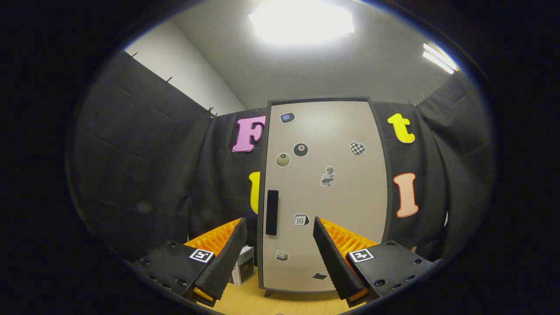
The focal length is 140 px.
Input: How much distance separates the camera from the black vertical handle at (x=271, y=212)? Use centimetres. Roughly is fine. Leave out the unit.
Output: 36
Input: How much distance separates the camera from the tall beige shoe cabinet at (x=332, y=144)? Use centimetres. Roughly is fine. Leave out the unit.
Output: 39
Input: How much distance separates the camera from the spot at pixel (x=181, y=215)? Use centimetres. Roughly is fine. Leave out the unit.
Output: 75
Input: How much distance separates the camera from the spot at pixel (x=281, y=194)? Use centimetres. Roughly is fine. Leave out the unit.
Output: 39
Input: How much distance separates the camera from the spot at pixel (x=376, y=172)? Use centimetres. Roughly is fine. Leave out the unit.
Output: 34
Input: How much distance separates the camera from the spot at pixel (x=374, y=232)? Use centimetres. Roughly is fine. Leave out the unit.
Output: 29
